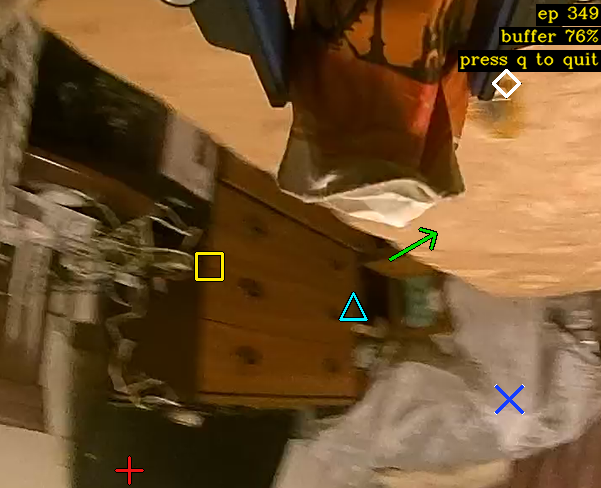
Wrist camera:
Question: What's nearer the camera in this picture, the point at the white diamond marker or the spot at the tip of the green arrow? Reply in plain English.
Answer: The point at the white diamond marker, I think.

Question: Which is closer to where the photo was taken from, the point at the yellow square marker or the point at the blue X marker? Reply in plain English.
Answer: The point at the yellow square marker.

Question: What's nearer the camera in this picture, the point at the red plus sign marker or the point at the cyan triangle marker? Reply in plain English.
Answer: It looks like the point at the red plus sign marker is nearer.

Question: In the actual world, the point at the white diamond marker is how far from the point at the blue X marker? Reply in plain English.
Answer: roughly 5.6 feet

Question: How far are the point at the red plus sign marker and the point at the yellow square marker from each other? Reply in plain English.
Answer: Looks like 2.2 feet.

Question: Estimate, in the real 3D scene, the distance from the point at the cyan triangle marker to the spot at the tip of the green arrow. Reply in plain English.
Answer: About 3.6 feet.

